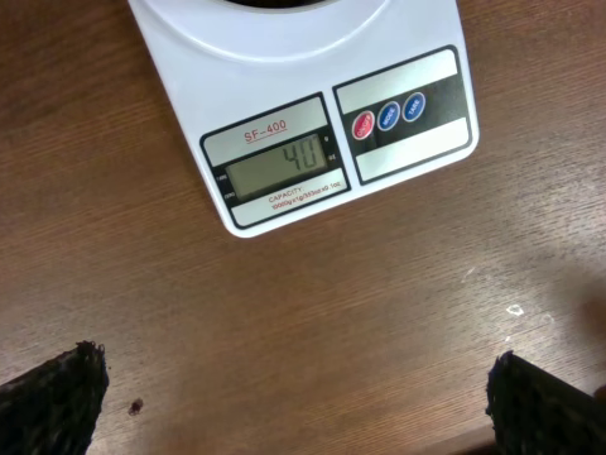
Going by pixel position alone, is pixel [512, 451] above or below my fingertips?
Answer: below
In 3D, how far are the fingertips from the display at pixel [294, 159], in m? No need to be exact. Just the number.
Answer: 0.14
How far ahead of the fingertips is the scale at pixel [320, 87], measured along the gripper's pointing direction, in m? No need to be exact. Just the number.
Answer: 0.15
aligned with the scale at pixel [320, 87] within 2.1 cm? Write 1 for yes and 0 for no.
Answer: 0
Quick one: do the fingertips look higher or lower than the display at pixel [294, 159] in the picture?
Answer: lower
